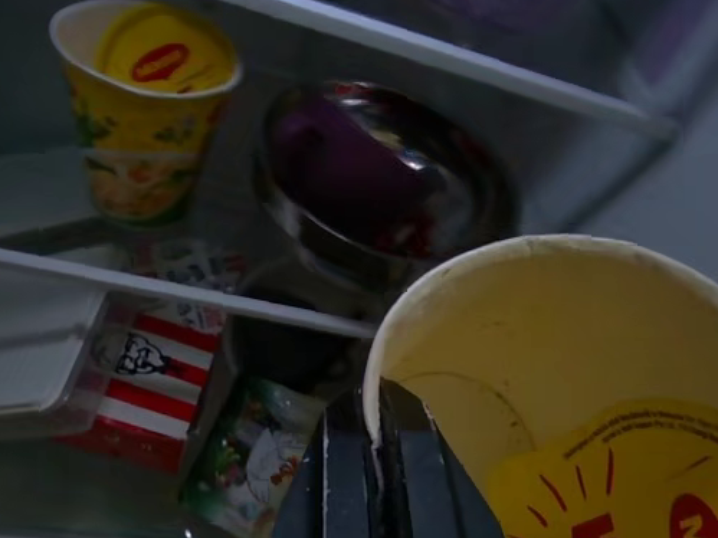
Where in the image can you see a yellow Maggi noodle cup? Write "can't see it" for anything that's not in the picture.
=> (574, 443)
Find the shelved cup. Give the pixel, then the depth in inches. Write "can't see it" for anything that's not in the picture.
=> (147, 105), 12.3 inches
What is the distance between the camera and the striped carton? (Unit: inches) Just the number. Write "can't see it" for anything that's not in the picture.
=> 20.0
